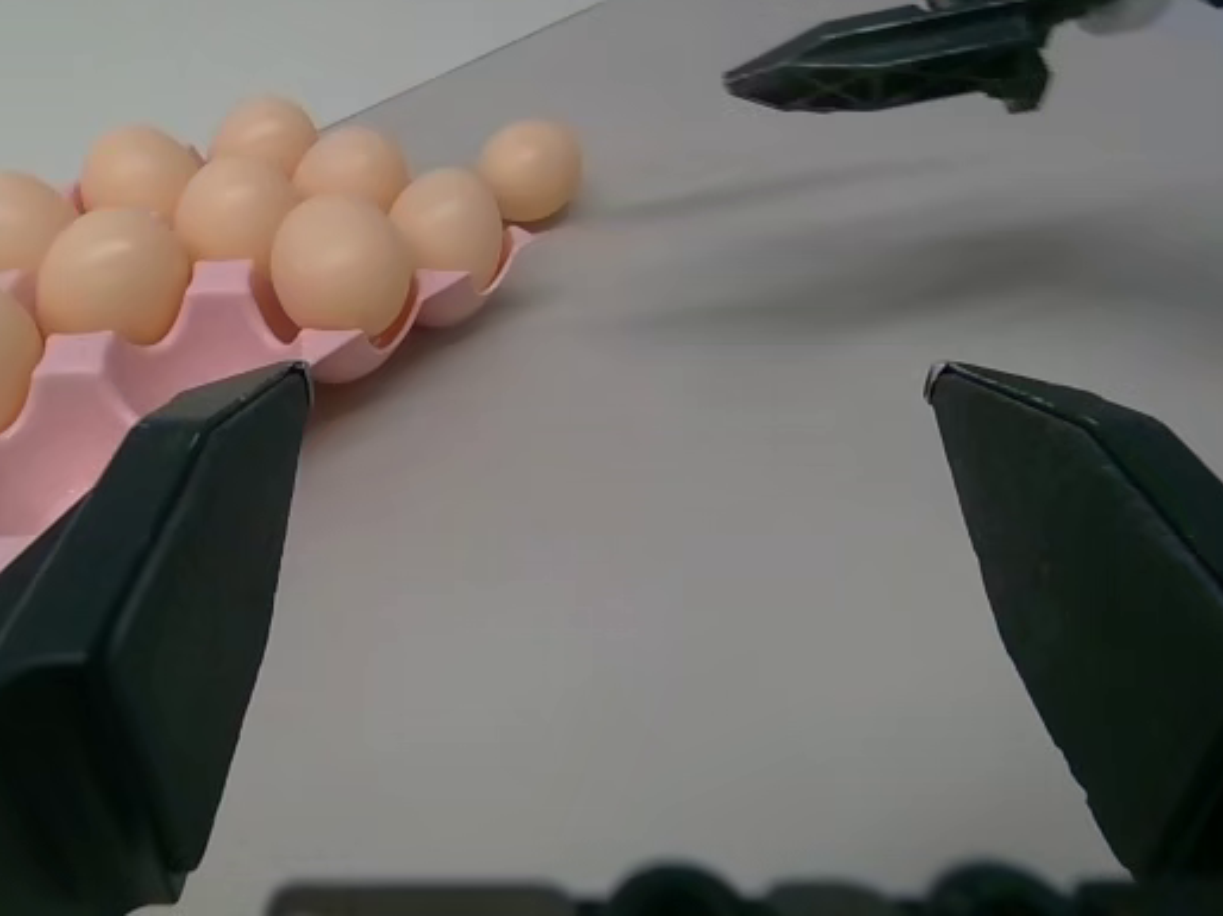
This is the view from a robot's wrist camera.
the egg seen at (x=115, y=274) - width	3.8 cm.
